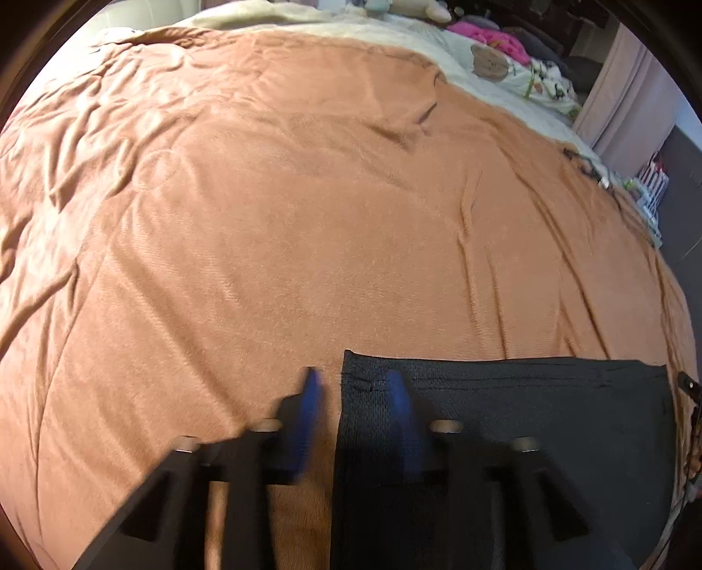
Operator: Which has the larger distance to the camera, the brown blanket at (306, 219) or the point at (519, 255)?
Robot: The point at (519, 255).
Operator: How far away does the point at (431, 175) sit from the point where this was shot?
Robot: 0.217 metres.
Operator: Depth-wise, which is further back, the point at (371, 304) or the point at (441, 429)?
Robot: The point at (371, 304).
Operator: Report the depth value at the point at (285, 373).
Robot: 0.126 metres.
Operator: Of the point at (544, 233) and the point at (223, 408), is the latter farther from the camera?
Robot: No.
